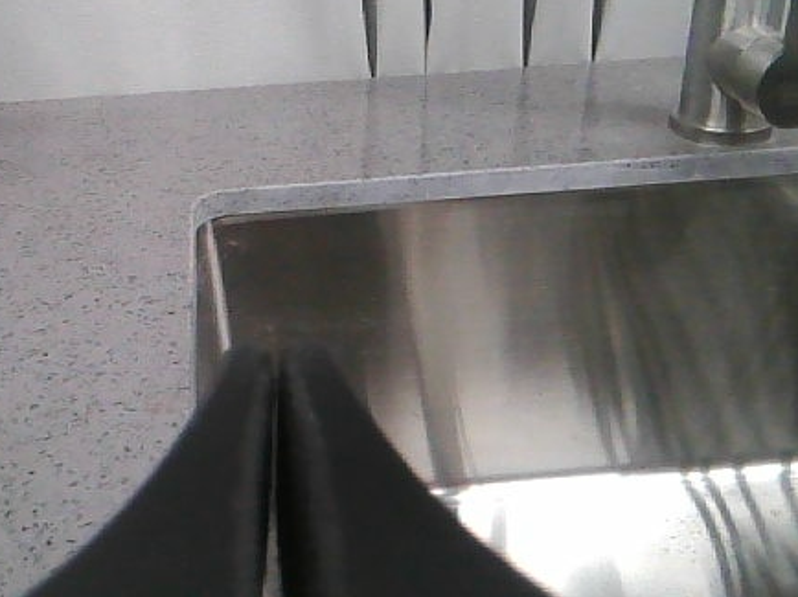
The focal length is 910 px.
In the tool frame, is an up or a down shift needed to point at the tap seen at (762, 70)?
Down
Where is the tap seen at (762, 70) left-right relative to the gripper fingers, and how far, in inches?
Right: 9.4 inches
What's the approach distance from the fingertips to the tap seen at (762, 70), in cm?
32.7 centimetres
